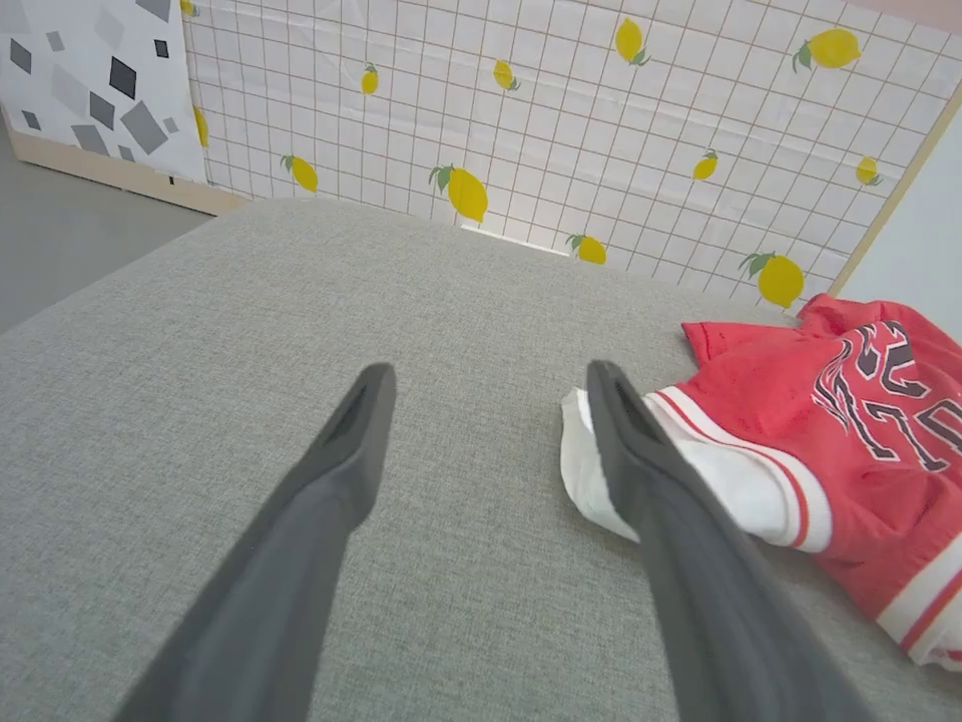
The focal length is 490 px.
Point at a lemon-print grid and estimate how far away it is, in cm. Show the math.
Location: (581, 146)
Endpoints: (207, 151), (913, 151)
Span in the image = 913 - 207 = 706 px
True span ≈ 124.9 cm
Distance from the camera = focal length * true span / span in the image = 490 * 124.9 / 706 = 86.7 cm
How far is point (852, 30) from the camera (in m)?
0.652
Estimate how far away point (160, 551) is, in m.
0.169
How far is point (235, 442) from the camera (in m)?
0.208
